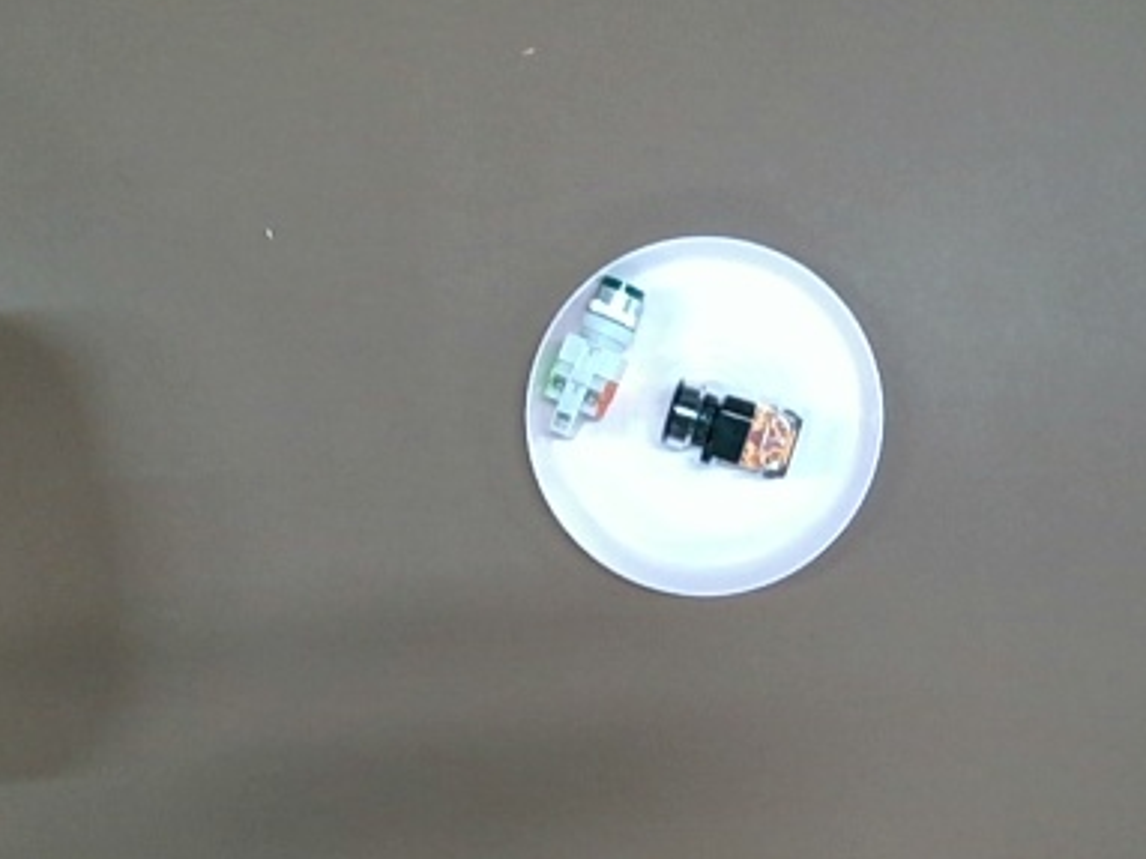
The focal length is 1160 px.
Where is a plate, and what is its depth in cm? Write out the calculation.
Location: (737, 318)
Edges: (703, 237), (703, 594)
Size in pixels = 594 − 237 = 357 px
Real size ≈ 18.4 cm
Depth = focal length × real size / size in pixels = 1160 × 18.4 / 357 = 59.8 cm
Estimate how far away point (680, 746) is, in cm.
62.9
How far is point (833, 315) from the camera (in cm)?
59.5
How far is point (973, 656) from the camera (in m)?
0.619
